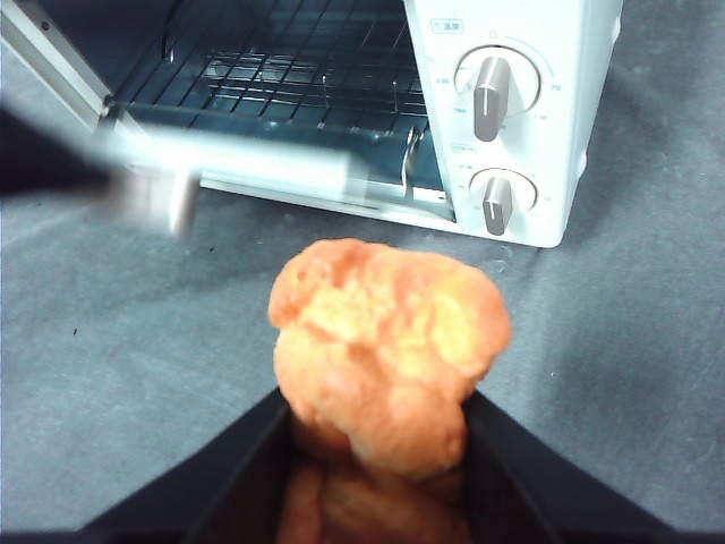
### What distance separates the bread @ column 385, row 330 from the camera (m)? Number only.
0.093

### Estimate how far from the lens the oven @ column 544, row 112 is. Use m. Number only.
0.224

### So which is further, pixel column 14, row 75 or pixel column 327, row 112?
pixel column 14, row 75

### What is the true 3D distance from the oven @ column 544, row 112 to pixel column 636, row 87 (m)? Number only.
0.225

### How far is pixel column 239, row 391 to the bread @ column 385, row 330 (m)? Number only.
0.283

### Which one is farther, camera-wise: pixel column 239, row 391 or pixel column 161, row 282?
pixel column 161, row 282

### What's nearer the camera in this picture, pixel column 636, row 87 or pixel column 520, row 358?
pixel column 520, row 358

